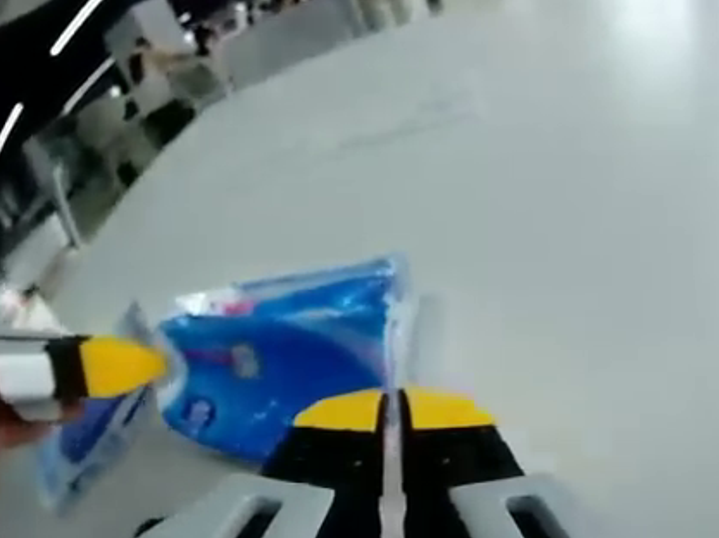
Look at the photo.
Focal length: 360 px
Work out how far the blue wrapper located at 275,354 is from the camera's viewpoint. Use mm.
161 millimeters
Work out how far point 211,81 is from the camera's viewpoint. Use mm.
2464 millimeters
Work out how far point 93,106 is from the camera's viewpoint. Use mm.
2793 millimeters
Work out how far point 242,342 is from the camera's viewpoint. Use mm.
165 millimeters
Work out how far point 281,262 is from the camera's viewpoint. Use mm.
268 millimeters
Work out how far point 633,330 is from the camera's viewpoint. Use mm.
125 millimeters
